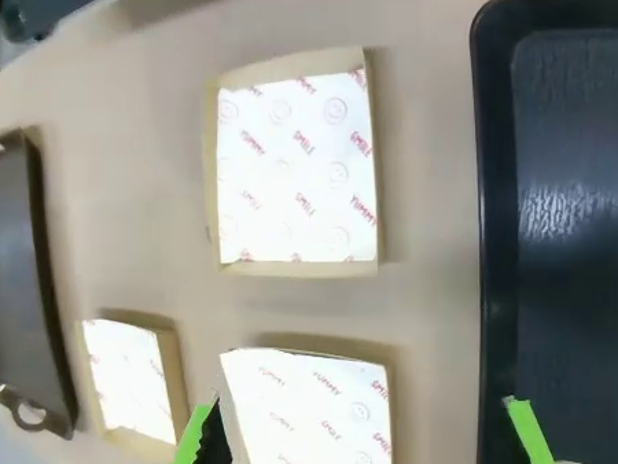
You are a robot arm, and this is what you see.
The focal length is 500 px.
- In this image, which is closer: the point at [453, 258] or the point at [37, 404]?
- The point at [453, 258].
- Does the point at [267, 358] fall at a range of less than 600 mm from the camera?
- Yes.
- In three-dimensional space, how far apart are the point at [598, 319] and the point at [357, 6]?
- 253 mm.
- In this picture, how far from the camera is the point at [98, 260]?
- 486 mm.
